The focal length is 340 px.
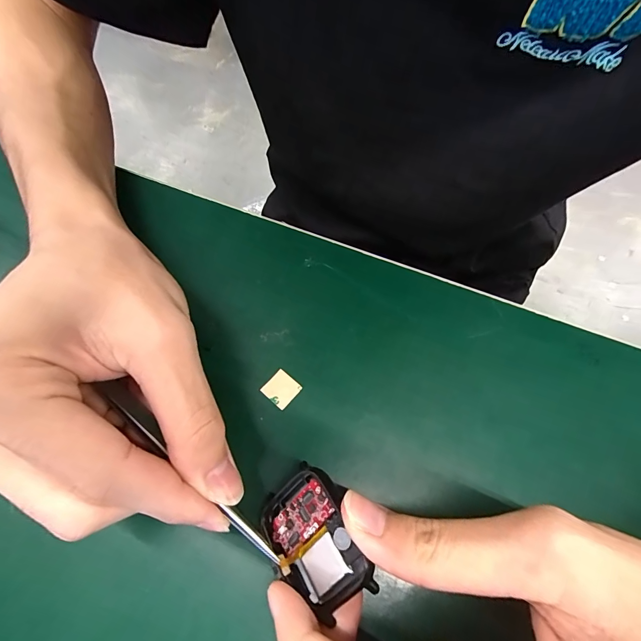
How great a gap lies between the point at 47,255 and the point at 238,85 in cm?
159.0

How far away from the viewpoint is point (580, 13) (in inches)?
7.13

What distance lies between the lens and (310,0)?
9.49 inches

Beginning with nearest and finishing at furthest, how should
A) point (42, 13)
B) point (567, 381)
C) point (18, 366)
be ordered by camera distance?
point (18, 366), point (567, 381), point (42, 13)

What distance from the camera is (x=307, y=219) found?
45.1 centimetres

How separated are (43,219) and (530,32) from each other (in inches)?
10.72

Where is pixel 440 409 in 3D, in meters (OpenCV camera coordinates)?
(0.058, 0.043, 0.167)

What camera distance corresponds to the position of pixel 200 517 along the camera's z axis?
0.120 m

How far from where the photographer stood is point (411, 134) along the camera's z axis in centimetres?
28.8

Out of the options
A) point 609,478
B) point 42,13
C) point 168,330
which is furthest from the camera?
point 42,13

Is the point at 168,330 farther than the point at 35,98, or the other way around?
the point at 35,98

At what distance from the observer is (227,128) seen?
1.356 meters

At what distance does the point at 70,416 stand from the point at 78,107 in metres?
0.208

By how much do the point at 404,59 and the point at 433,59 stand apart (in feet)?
0.066

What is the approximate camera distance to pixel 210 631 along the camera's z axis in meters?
0.127

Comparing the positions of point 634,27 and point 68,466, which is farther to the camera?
point 634,27

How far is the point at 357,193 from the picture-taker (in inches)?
14.27

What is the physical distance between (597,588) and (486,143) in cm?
27.3

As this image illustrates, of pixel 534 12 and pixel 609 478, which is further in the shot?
pixel 534 12

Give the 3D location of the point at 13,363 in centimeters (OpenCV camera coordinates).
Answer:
(-8.8, 1.2, 9.6)

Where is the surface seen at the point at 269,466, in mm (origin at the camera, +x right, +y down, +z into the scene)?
(-24, 67, 156)

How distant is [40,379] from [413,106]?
0.976 ft

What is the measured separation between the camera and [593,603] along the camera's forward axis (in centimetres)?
9.2
